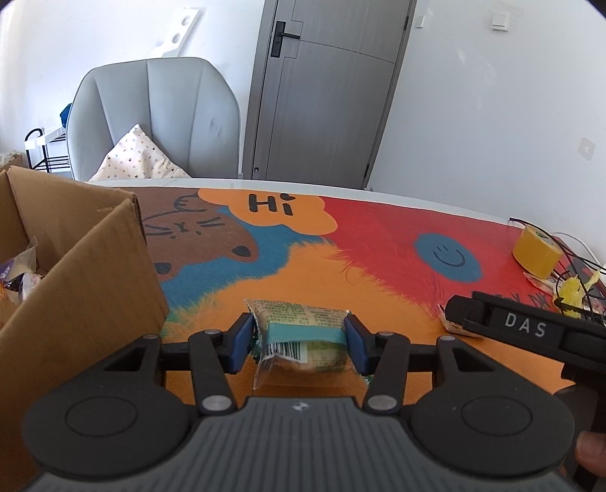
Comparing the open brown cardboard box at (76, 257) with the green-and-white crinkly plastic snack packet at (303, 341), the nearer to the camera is the open brown cardboard box.
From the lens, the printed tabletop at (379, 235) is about 30 centimetres away.
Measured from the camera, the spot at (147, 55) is 114 centimetres away.
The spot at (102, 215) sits 11 centimetres from the camera.
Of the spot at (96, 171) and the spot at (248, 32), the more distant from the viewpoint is the spot at (248, 32).
